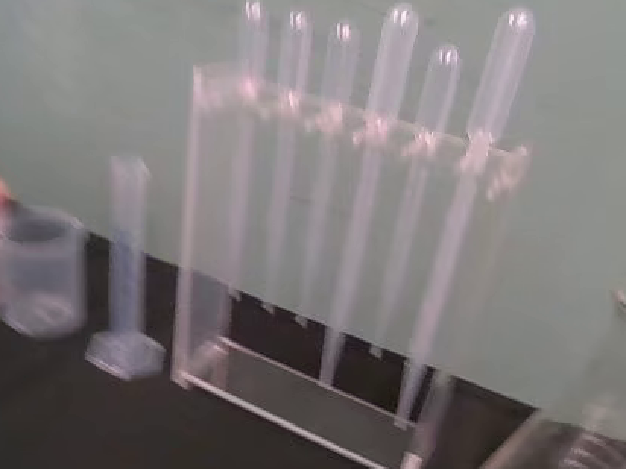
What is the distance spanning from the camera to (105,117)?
0.82 meters

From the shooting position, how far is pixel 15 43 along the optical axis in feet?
2.78

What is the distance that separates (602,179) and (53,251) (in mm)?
487

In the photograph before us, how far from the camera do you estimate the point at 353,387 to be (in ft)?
1.26

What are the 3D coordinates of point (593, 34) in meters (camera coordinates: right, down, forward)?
(0.249, -0.177, 0.542)

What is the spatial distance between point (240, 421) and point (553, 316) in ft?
1.38

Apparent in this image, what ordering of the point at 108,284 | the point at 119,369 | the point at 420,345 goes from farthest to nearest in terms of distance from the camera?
the point at 108,284 > the point at 119,369 > the point at 420,345

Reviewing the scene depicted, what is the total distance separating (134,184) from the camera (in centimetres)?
32.8

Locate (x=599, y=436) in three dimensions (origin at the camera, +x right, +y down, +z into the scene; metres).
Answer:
(0.127, 0.090, 0.256)

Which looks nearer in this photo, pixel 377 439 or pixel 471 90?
pixel 377 439

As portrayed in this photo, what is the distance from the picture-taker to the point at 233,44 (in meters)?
0.70

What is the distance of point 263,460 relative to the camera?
1.059 ft

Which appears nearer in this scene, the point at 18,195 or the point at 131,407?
the point at 131,407

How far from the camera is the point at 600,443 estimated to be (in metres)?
0.26

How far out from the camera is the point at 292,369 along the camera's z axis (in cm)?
38.5

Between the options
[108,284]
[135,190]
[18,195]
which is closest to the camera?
[135,190]

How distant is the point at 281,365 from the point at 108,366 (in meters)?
0.11

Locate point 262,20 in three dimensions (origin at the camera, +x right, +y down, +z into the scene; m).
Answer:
(-0.023, -0.098, 0.285)

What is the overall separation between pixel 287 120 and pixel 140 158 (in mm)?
573

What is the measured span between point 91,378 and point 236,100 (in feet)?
0.63

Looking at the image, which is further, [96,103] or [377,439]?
[96,103]

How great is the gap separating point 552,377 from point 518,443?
0.40m

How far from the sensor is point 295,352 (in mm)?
412
